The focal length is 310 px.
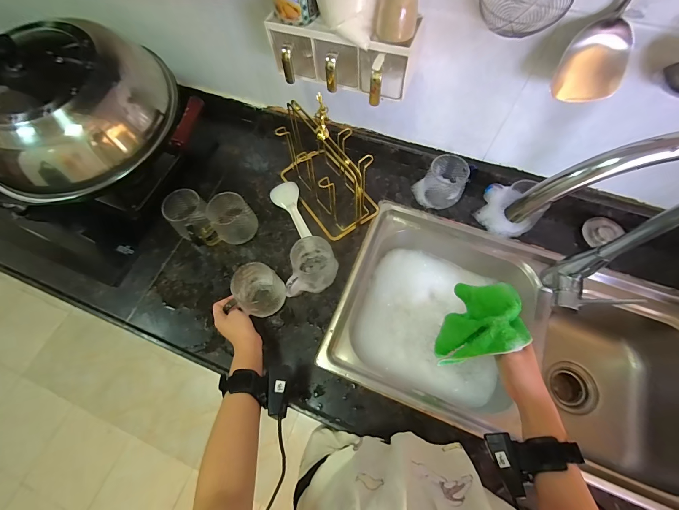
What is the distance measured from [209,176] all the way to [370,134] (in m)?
0.405

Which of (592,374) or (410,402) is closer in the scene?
(410,402)

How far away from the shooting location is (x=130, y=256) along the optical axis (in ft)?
2.152

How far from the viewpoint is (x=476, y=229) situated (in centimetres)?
68.3

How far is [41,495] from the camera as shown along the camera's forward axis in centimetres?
109.7

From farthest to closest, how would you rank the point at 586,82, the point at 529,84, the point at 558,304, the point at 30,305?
the point at 30,305, the point at 558,304, the point at 529,84, the point at 586,82

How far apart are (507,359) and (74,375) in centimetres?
158.9

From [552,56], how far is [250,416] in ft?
2.234

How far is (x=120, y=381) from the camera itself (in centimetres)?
127.2

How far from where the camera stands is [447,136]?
66.2cm

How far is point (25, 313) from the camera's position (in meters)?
1.285

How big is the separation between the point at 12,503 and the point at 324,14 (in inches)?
70.63

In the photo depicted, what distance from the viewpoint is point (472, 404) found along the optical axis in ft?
2.103

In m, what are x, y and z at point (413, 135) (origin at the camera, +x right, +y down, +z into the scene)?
(0.164, -0.267, 0.685)

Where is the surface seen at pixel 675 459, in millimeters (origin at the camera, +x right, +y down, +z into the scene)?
(625, 379, 569)

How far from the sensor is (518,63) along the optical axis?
0.490 metres

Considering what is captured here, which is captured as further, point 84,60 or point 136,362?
point 136,362

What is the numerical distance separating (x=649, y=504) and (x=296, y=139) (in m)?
0.916

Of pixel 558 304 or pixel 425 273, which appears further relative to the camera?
pixel 425 273

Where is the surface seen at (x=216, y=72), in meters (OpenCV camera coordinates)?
(-0.303, -0.451, 0.757)

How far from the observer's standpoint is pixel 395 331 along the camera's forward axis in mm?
713

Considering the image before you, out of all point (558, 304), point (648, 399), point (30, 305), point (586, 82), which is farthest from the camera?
point (30, 305)

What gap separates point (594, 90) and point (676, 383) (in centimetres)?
63.2
